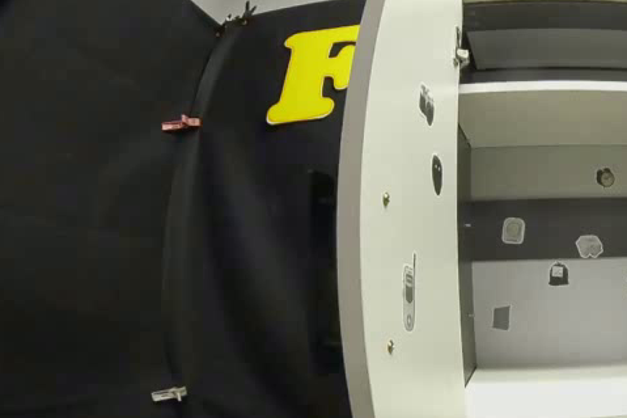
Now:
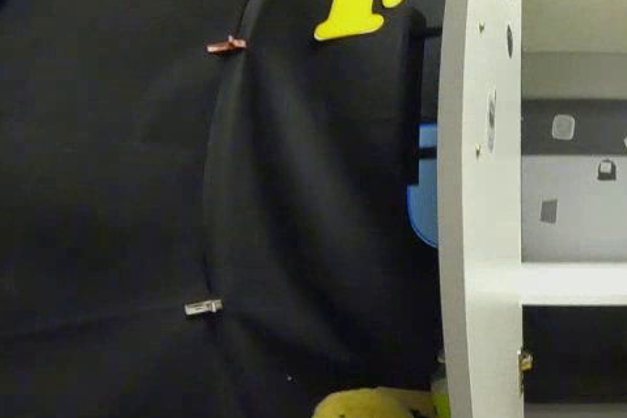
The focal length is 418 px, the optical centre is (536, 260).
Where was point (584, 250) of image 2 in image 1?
[537, 358]
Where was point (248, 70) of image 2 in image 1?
[202, 150]
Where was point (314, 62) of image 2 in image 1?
[267, 146]
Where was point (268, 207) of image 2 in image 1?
[226, 297]
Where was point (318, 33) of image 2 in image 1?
[270, 116]
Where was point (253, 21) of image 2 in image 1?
[207, 96]
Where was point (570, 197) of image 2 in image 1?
[522, 303]
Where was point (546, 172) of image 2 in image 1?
[497, 278]
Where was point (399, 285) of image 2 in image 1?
hidden
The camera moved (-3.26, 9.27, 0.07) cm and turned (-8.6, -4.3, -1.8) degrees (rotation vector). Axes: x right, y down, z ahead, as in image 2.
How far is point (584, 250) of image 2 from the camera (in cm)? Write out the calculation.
Match in image 1: (537, 358)
Lens distortion: too large to triangulate
Estimated depth ~ 75.2 cm
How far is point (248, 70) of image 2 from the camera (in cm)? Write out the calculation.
Match in image 1: (202, 150)
Lens distortion: too large to triangulate
Estimated depth ~ 76.3 cm
